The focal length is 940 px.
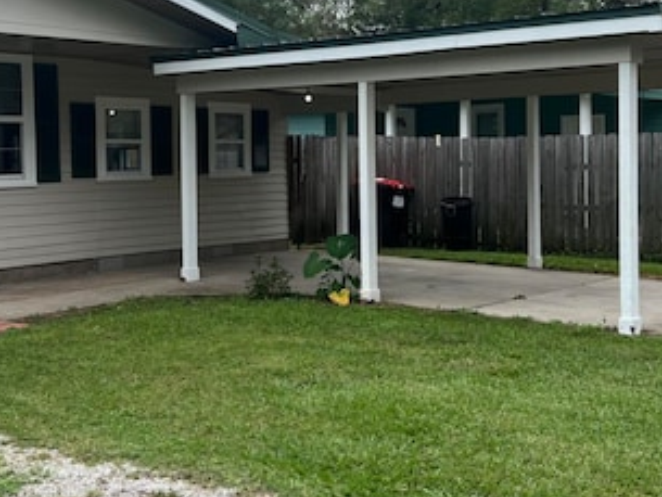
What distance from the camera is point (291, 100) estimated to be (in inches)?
485

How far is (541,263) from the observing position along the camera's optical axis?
1162 centimetres

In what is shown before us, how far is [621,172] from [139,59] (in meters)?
5.96

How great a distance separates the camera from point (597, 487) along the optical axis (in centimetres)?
393

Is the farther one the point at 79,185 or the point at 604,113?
the point at 604,113

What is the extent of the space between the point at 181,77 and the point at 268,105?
2707mm

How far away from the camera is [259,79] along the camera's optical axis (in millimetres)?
9344

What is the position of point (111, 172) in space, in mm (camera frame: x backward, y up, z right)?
(-10848, 894, -2570)

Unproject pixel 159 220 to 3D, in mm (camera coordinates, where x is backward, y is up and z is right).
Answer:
(-11491, 355, -2118)

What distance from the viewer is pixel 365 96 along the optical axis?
341 inches

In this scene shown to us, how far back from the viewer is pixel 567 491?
387cm

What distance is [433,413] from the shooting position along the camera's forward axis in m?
4.97

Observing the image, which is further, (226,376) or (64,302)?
(64,302)

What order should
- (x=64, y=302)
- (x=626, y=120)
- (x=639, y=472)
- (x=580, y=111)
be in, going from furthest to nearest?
(x=580, y=111) → (x=64, y=302) → (x=626, y=120) → (x=639, y=472)

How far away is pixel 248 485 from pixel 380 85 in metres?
7.62

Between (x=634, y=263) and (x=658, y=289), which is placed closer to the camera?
(x=634, y=263)

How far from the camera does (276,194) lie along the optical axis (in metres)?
13.0

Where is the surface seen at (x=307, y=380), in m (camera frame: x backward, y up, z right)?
(-5.73, -0.79, -0.15)

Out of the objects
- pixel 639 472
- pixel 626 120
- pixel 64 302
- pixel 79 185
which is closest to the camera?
pixel 639 472

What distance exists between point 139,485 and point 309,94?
782 cm

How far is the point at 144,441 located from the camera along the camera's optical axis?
4568 millimetres

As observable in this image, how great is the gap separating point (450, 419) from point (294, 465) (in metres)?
1.01

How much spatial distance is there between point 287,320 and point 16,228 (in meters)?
3.73
